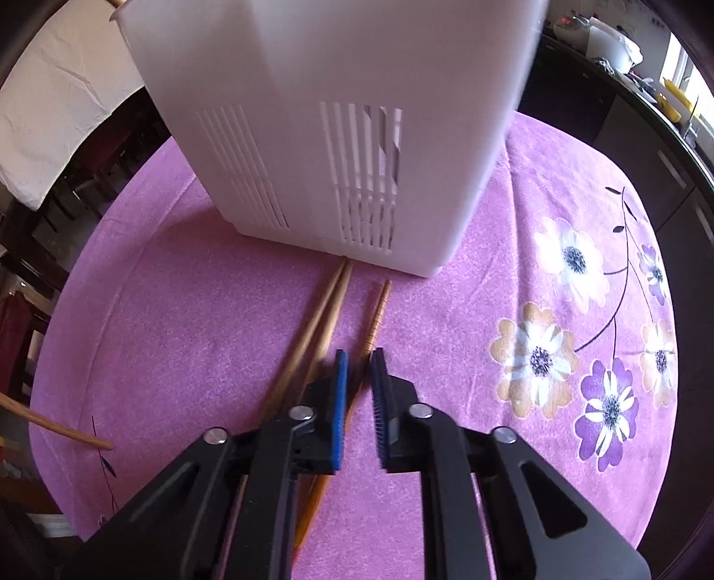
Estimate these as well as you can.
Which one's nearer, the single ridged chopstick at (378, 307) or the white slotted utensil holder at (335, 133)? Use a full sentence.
In the depth comparison of the single ridged chopstick at (378, 307) and the white slotted utensil holder at (335, 133), the closer one is the white slotted utensil holder.
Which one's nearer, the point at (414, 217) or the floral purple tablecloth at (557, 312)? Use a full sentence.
In the depth comparison of the point at (414, 217) and the floral purple tablecloth at (557, 312), the closer one is the point at (414, 217).
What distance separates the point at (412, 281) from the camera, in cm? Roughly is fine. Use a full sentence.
The camera sees the point at (412, 281) at a depth of 15 centimetres.
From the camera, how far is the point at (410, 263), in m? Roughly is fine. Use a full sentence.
The camera is separated from the point at (410, 263) by 0.14 metres.
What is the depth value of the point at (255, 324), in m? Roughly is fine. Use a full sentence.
The point at (255, 324) sits 0.14 metres from the camera.
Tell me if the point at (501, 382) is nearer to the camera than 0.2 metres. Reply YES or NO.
YES
